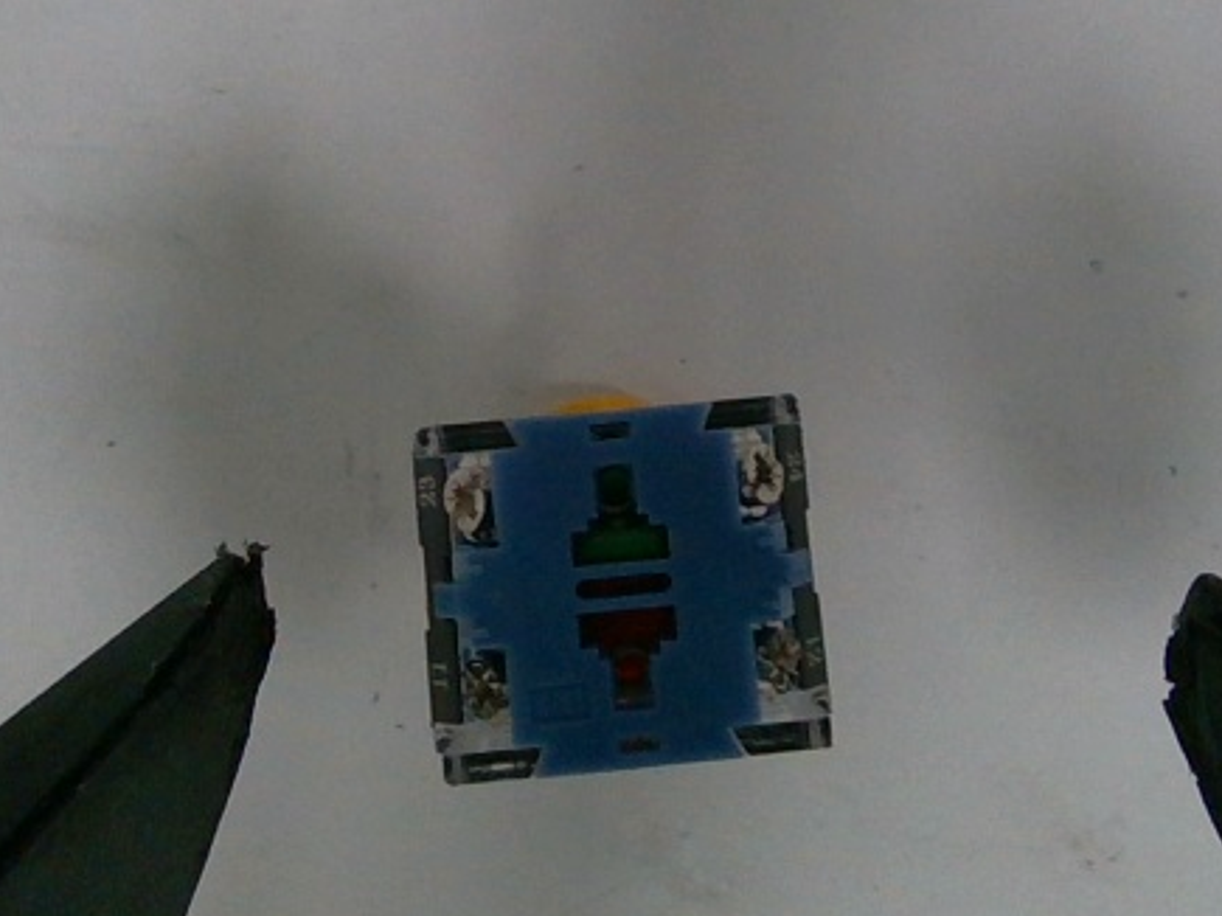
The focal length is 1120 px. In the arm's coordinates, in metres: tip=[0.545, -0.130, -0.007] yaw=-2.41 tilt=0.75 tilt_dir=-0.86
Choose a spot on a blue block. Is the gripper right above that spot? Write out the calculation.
Blue block: at (619, 591)
Going straight down, the gripper lands at: (704, 562)
Offset right in the picture ≈ -0.008 m
Offset up in the picture ≈ -0.003 m
Picture right, in the arm's axes = (cos(yaw), sin(yaw)) = (cos(-2.41), sin(-2.41)) = (-0.744, -0.668)
Picture up, in the arm's axes = (-sin(yaw), cos(yaw)) = (0.668, -0.744)
Move = offset right × picture right + offset up × picture up = -0.008 × (-0.744, -0.668) + (-0.003) × (0.668, -0.744) = (0.004, 0.008) m
Goal = tip + move = (0.545, -0.130) + (0.004, 0.008) = (0.549, -0.122) m
Distance to move = √(0.004² + 0.008²) = 0.009 m
Lined up (within 0.02 m)? 0.009 < 0.02, so yes
